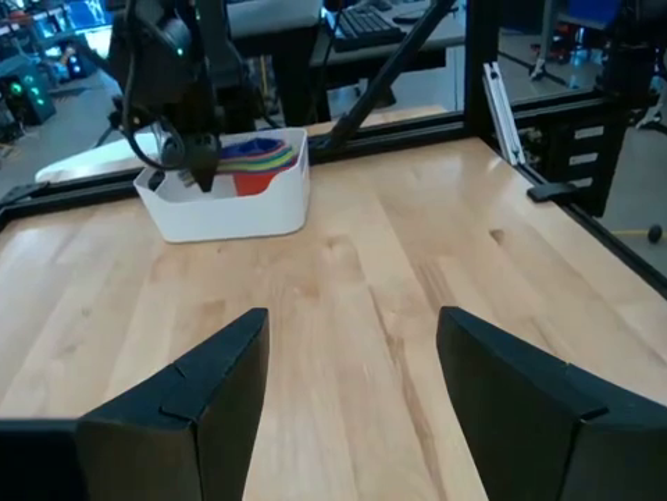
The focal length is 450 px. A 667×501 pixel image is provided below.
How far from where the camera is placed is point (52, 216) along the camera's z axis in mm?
652

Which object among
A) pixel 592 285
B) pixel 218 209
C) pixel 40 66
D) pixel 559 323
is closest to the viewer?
pixel 559 323

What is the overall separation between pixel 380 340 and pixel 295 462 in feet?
0.40

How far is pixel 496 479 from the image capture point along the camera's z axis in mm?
81

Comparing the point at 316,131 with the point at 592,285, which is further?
the point at 316,131

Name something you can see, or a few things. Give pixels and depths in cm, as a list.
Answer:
- basket [234,210]: 50.5 cm

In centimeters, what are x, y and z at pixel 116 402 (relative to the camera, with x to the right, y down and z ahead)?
(-3.1, 2.2, 6.2)

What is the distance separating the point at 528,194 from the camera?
1.744ft

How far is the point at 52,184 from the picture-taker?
70.4cm

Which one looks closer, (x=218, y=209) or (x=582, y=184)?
(x=218, y=209)

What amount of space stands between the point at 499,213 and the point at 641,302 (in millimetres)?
172

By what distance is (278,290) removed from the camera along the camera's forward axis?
44.5cm

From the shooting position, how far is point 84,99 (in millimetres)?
4853

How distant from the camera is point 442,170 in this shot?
24.14 inches

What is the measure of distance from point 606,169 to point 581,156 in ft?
0.17

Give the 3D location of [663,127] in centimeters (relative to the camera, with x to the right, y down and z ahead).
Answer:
(175.3, -65.3, 243.8)

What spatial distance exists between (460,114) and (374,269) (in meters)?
0.38

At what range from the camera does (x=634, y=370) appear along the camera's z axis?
0.32 metres
